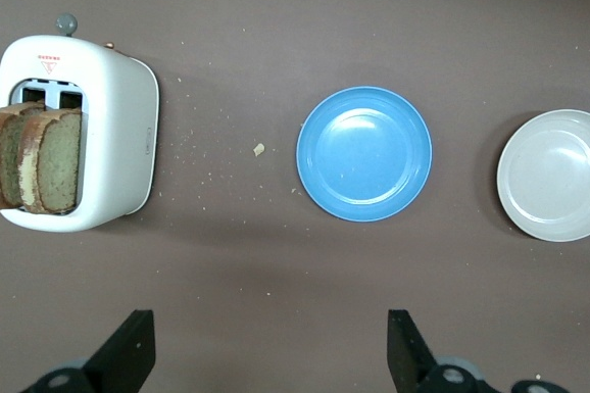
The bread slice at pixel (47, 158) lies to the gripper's left.
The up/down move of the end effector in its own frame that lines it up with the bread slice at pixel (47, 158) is 5 centimeters up.
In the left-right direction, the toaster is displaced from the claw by 25 centimeters to the left.
